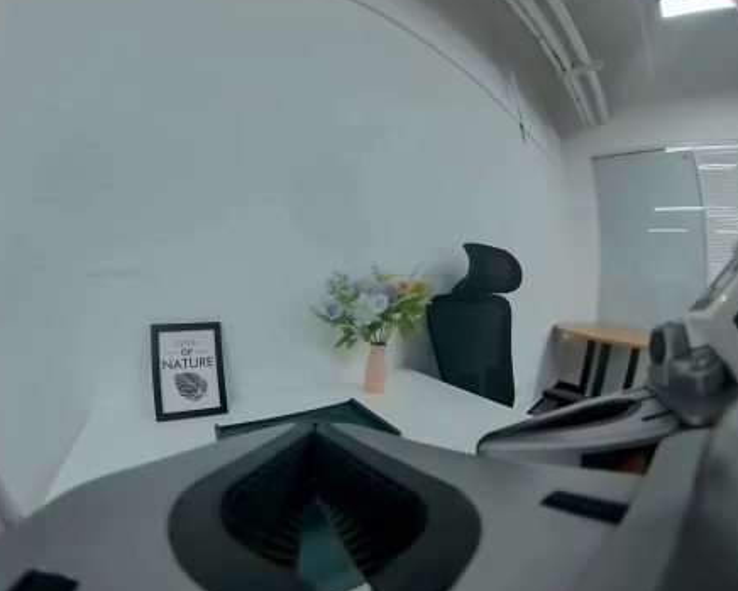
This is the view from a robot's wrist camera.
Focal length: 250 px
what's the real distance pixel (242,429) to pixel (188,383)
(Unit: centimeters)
21.4 cm.

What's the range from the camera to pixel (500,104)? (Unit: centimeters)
135.6 cm.

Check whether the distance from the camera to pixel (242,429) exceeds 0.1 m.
Yep.

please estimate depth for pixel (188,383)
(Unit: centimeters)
42.0 cm.

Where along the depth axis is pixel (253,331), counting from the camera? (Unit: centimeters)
54.9 cm.

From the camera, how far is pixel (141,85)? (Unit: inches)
13.0 in.

